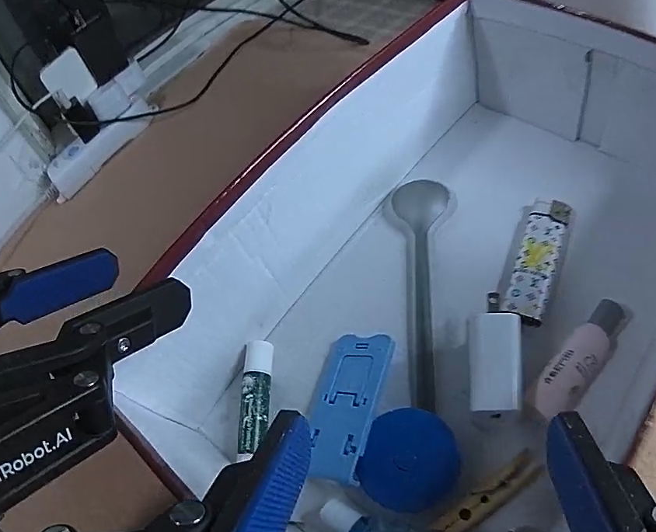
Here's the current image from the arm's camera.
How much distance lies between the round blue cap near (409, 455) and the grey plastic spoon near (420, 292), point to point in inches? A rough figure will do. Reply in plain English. It's about 4 inches.
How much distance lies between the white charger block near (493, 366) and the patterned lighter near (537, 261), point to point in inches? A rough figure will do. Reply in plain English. It's about 3 inches.
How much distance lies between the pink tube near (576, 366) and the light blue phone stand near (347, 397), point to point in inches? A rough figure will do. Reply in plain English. It's about 4 inches.
